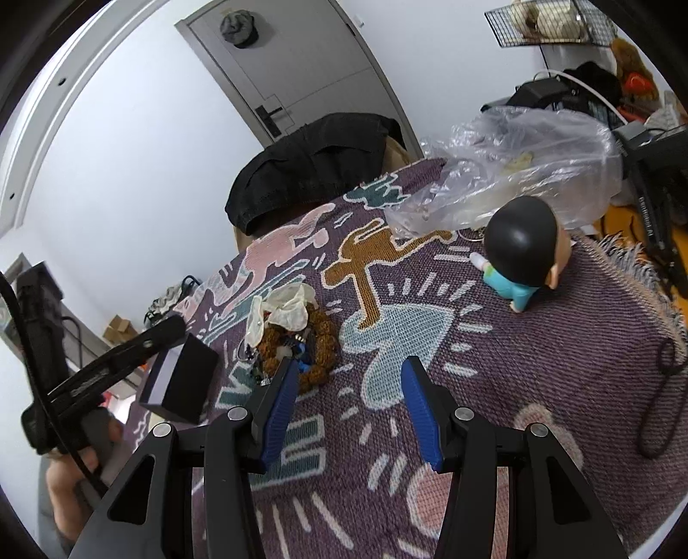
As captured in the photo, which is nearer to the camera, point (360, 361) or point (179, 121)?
point (360, 361)

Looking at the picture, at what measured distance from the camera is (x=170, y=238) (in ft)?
5.255

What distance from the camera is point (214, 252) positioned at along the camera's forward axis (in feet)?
5.780

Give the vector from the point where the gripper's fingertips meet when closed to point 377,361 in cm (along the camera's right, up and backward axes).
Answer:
(2.4, -2.1, -9.6)

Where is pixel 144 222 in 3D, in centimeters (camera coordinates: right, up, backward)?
(-149.6, 53.9, -146.1)

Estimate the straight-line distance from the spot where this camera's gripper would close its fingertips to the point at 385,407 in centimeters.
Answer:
8.5

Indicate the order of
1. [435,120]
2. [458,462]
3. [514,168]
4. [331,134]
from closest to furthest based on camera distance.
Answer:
[458,462], [514,168], [331,134], [435,120]

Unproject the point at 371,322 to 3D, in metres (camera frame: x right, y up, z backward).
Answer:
(0.023, -0.026, -0.260)

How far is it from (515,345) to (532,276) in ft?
0.180

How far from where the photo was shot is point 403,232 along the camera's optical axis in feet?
0.986

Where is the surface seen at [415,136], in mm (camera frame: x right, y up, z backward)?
(447, 1062, -1494)

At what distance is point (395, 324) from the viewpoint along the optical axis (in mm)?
241

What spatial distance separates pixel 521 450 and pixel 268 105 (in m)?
1.750

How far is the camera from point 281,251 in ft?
1.562

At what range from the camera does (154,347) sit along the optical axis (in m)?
0.147

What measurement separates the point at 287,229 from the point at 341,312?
26.3cm

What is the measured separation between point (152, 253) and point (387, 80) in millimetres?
2066

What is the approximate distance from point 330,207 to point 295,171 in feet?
0.801

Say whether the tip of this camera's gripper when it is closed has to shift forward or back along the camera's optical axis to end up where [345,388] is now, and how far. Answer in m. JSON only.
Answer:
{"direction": "forward", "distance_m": 0.093}

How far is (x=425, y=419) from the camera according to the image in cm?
7.8

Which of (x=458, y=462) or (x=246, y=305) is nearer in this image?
(x=458, y=462)

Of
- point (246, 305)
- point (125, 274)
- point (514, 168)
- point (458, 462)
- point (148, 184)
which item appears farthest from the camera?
point (125, 274)

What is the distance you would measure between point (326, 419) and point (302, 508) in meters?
0.083

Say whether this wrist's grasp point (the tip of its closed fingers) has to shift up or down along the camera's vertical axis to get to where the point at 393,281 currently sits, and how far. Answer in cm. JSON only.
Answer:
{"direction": "up", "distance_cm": 5.3}

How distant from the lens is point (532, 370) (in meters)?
0.147

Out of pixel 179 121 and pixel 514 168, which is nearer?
pixel 514 168

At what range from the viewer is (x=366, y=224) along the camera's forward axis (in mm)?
396
